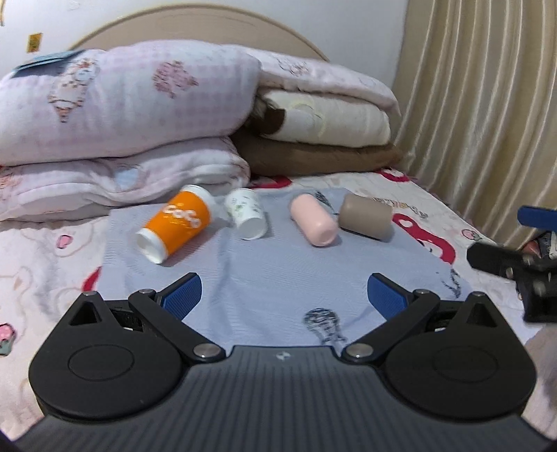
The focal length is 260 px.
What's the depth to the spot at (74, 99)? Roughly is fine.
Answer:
About 0.31 m
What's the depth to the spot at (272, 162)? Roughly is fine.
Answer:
About 0.70 m
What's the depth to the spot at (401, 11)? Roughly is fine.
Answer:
About 1.03 m
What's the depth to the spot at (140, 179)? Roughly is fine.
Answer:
About 0.46 m
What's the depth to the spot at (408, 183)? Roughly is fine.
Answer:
About 0.90 m
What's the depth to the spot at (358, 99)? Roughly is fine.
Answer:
About 0.77 m
